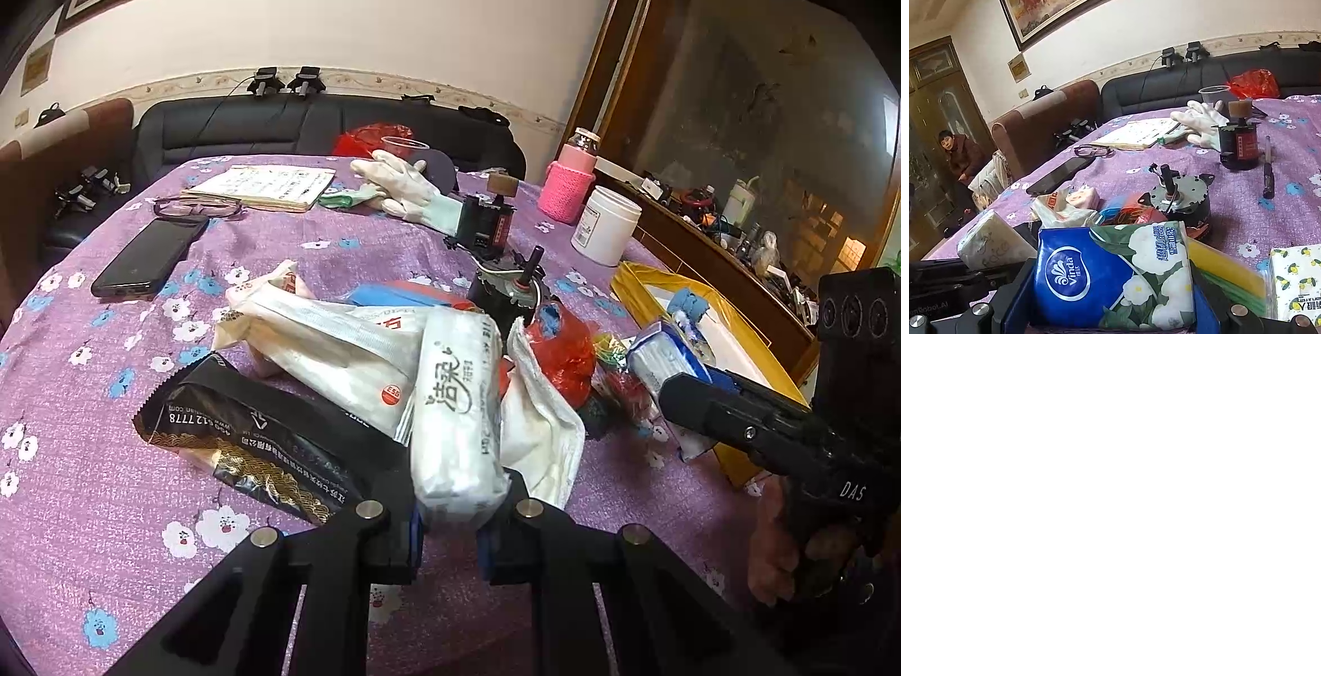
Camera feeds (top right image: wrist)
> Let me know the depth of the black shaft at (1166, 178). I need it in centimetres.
20.0
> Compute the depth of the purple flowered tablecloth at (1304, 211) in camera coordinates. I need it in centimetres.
18.4
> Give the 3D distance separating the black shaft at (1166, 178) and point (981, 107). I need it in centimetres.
358.7
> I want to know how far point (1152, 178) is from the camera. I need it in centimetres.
35.9
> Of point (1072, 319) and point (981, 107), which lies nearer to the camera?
point (1072, 319)
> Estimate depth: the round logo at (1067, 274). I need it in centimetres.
9.2
